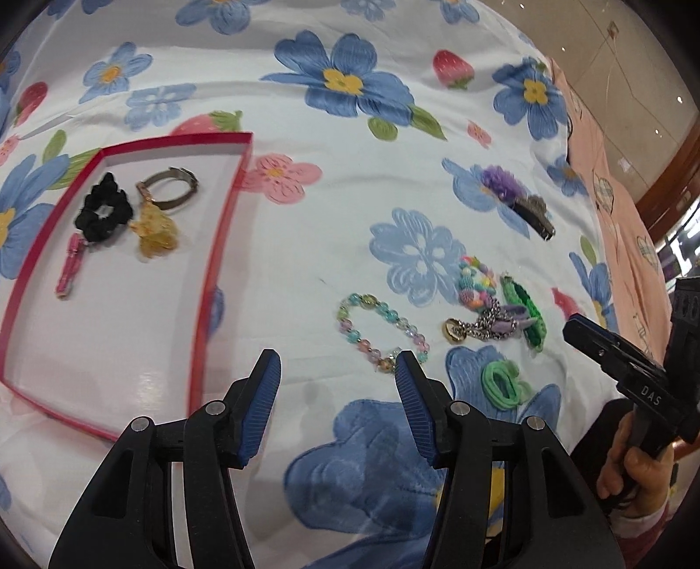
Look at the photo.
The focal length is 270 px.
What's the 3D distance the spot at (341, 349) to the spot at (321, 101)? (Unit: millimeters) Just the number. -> 358
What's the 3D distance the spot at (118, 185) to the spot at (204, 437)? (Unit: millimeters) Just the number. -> 267
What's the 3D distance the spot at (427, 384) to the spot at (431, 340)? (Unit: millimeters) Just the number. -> 114
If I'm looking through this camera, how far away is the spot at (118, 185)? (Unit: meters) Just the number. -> 0.190
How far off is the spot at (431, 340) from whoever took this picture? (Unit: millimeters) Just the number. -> 196
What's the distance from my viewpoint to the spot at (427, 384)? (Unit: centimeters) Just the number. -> 8.9
